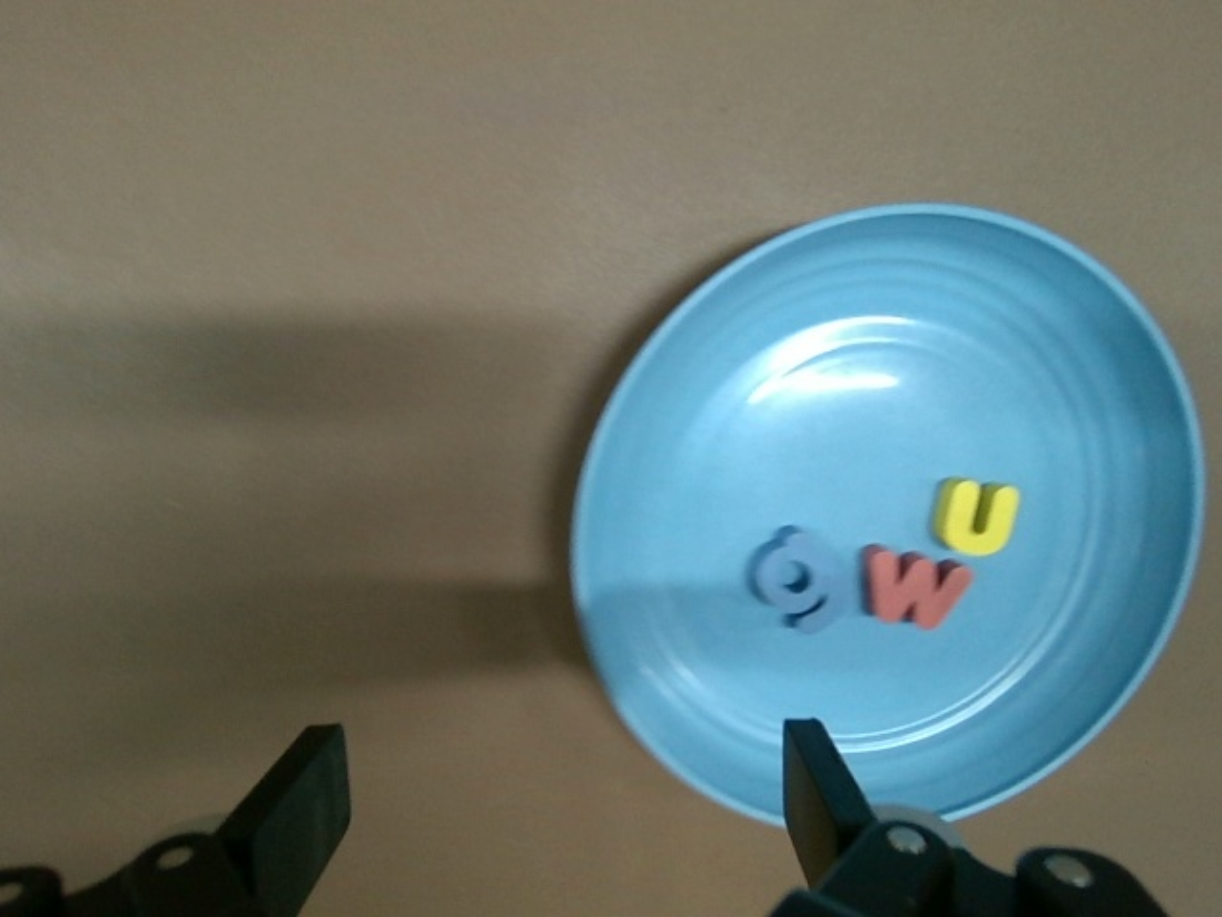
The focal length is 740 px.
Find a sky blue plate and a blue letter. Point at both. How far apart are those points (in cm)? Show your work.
Sky blue plate: pixel (993, 344), depth: about 23.3 cm
Blue letter: pixel (800, 575), depth: about 23.9 cm
Gap in the image plane: about 9.5 cm
Depth gap = 23.9 - 23.3 = 0.6 cm
Straight-line distance = sqrt(gap in the image plane^2 + depth gap^2) = sqrt(9.5^2 + 0.6^2) = 9.5 cm
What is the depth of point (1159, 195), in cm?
23.6
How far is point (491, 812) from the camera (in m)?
0.25
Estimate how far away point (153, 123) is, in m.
0.20
